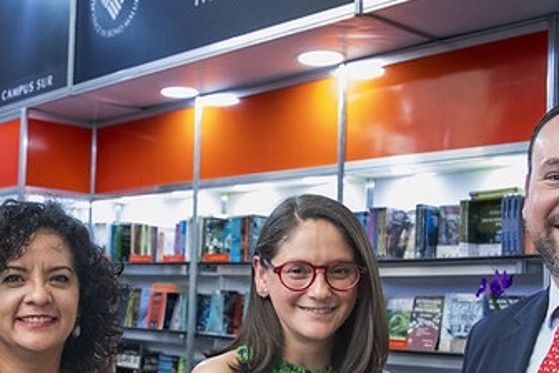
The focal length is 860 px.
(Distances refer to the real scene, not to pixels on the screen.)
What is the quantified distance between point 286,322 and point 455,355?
250 centimetres

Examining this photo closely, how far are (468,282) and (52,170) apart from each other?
2.95 m

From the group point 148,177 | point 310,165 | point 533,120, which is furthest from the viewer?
point 148,177

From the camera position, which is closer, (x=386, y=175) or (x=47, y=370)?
(x=47, y=370)

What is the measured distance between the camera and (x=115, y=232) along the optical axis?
18.4 ft

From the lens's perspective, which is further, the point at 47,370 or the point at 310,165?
the point at 310,165

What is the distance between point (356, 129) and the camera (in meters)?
4.48

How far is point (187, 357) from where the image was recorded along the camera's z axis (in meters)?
4.96

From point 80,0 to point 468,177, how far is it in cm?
247

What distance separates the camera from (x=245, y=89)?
505cm

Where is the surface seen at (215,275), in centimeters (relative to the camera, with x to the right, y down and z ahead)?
(-39, 53, 513)

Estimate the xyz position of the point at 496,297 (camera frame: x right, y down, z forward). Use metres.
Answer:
(0.91, 0.48, 3.78)

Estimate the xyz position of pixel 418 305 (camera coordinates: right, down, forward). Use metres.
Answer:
(0.65, 0.57, 4.16)

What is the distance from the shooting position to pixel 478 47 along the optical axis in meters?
4.08

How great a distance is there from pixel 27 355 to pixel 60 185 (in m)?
4.32

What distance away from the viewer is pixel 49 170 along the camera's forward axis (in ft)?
18.7

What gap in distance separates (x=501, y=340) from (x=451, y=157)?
2.41 metres

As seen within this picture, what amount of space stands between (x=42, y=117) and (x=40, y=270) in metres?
4.28

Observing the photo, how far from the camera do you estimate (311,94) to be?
15.5ft

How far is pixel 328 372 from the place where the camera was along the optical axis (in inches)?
65.6

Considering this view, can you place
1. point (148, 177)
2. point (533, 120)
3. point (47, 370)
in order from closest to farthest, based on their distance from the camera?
point (47, 370) → point (533, 120) → point (148, 177)

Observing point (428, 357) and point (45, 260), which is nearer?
point (45, 260)

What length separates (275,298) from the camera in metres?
1.65
